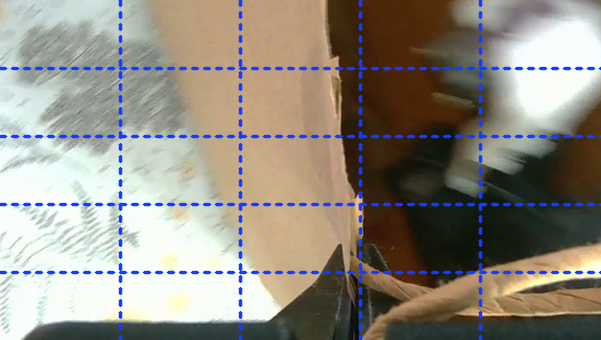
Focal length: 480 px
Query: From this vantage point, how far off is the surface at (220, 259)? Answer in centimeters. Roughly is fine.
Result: 43
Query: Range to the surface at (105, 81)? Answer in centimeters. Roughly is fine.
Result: 36
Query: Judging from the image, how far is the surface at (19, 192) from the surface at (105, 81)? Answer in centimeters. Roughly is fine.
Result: 9
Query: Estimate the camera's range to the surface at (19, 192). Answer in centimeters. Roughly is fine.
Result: 34
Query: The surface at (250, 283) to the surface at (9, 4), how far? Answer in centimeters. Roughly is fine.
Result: 28
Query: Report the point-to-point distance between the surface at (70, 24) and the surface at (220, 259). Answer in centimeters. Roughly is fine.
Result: 21
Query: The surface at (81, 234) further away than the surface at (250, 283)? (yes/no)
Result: No.
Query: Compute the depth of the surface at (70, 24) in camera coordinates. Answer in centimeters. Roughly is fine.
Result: 34
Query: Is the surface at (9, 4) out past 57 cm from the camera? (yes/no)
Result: No.
